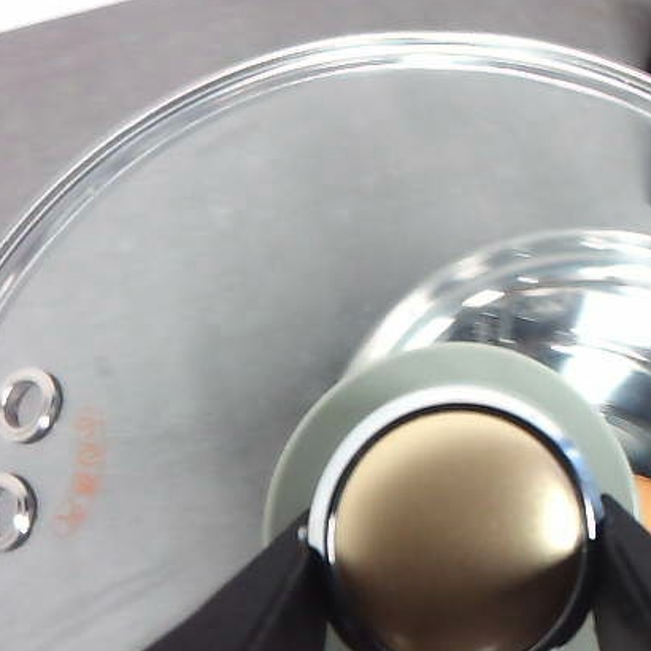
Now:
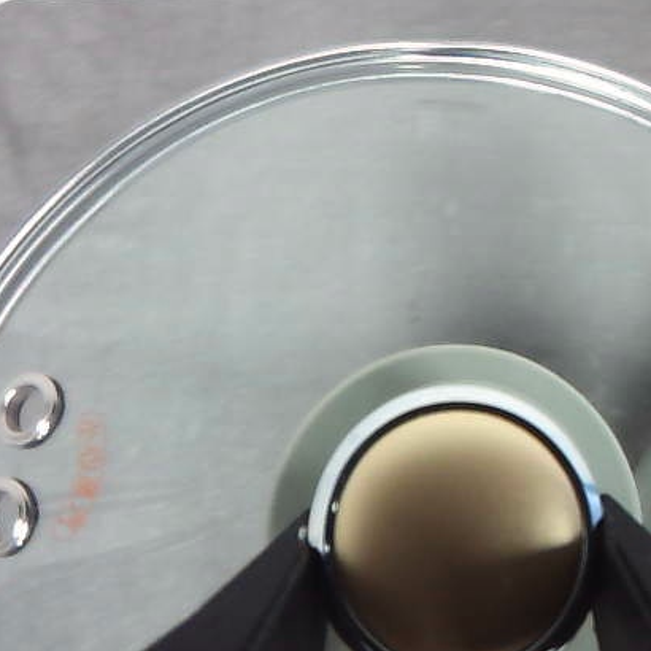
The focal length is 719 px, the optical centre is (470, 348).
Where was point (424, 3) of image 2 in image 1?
[52, 36]
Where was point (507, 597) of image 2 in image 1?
moved
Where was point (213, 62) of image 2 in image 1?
out of view
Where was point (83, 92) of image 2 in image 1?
out of view
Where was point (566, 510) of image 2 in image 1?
moved
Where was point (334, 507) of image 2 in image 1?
moved
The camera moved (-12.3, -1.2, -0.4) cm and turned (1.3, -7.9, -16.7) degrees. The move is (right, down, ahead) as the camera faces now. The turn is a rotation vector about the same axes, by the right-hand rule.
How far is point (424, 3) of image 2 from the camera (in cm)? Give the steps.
In image 1: (52, 36)
Lens distortion: small
Without the rotation = (52, 36) rotated by (-1.3, 7.9, 16.7) degrees = (273, -13)
Shift in x = 273 − 424 = -151 px
Pixels from centre = 273 − 470 = -197 px
Depth = (focal length × move right − pixels from centre × move ahead) ÷ shift = (719 × (-12.3) − (-197) × (-0.4)) ÷ (-151) = (-8843.7 − 78.8) ÷ (-151) = -8922.5 ÷ (-151) = 59.1 cm
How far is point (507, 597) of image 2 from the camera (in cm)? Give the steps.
In image 1: it moved, so can't triangulate
Estimated depth ≈ 10.8 cm
